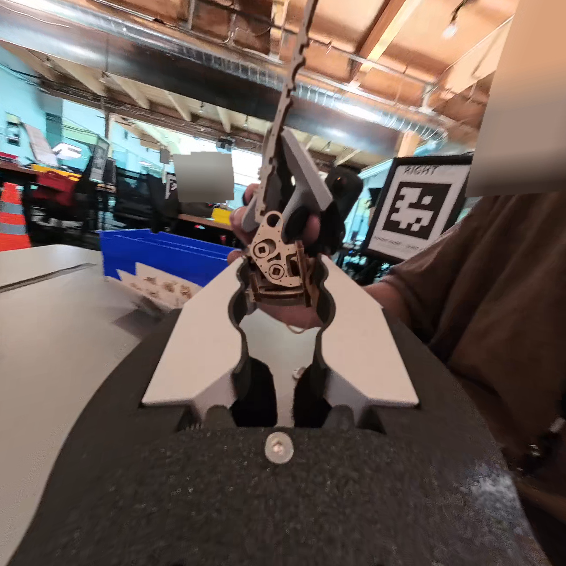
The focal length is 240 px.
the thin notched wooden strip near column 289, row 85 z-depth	11.5 centimeters.
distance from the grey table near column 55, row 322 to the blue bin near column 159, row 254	22.1 centimeters.
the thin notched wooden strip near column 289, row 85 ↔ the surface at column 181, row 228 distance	204.8 centimeters.
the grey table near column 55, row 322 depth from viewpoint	33.7 centimeters.
